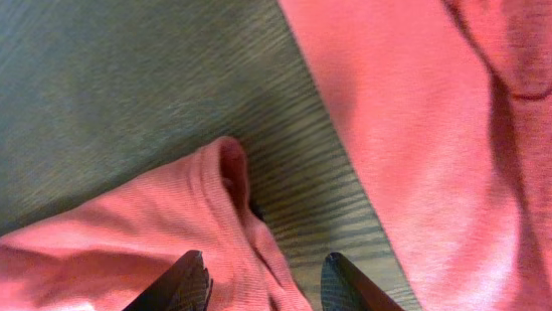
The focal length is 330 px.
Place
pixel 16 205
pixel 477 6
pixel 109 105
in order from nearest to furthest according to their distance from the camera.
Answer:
pixel 477 6 → pixel 109 105 → pixel 16 205

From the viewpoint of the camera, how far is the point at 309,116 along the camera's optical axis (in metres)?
0.12

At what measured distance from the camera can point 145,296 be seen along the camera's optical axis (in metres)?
0.07

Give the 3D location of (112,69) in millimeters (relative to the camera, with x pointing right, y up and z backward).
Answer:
(-75, 39, -145)

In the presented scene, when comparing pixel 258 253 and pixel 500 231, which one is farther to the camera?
pixel 258 253

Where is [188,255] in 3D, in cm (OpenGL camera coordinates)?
(-2.4, -2.7, -8.8)

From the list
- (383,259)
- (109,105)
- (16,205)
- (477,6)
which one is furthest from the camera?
(16,205)

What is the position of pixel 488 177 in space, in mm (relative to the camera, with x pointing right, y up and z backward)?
(62, -6, -98)

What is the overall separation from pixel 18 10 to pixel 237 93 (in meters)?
0.13

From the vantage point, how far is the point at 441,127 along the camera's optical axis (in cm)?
9.8

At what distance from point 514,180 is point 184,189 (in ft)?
0.34

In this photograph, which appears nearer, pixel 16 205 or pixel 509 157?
pixel 509 157

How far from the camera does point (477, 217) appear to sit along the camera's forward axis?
10.1 centimetres

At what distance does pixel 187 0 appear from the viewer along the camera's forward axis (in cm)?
12.4

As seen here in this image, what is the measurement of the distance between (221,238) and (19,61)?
0.15m

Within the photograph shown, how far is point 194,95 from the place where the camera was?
13.2 cm

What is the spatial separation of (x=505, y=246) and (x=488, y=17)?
0.215ft

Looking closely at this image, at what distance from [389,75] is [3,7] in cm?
19.6

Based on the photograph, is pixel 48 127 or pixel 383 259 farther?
pixel 48 127

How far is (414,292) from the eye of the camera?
0.379 feet

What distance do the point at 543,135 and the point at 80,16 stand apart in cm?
17.8

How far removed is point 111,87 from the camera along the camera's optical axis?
0.15 metres

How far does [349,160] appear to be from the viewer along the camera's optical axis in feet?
0.38
